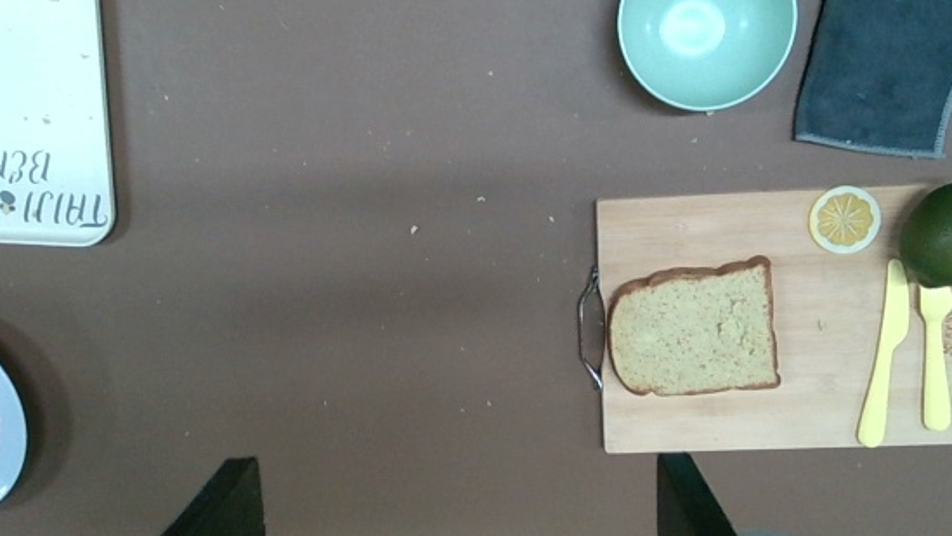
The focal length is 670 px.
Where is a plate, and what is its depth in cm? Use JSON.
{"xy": [28, 148], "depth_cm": 60.2}
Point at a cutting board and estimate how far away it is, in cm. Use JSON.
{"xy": [826, 292], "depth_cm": 57.6}
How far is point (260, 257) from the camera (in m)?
0.611
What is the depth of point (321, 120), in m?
0.584
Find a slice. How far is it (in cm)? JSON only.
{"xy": [692, 330], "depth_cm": 57.1}
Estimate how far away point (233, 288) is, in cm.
61.9
